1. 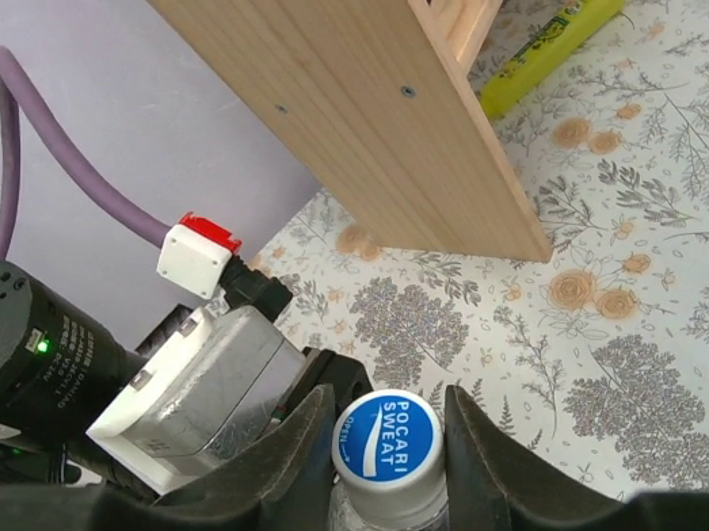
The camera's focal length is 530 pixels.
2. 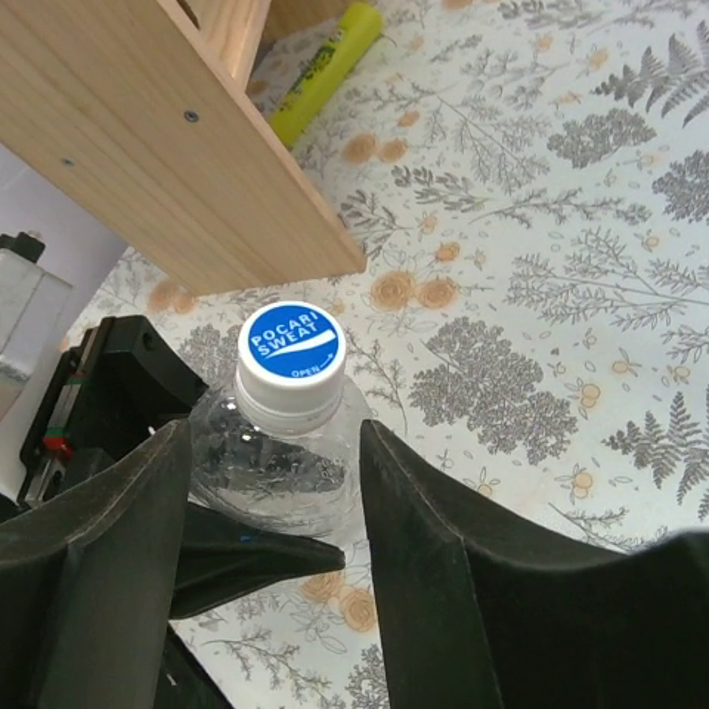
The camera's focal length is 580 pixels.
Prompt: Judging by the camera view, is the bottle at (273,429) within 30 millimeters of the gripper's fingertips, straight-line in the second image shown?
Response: yes

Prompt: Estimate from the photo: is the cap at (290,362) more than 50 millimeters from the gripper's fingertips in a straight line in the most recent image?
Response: no

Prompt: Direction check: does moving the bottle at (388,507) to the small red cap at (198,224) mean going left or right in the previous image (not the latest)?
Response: left

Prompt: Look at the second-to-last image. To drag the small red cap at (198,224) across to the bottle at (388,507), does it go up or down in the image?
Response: down

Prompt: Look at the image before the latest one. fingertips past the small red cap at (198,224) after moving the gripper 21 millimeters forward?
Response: no

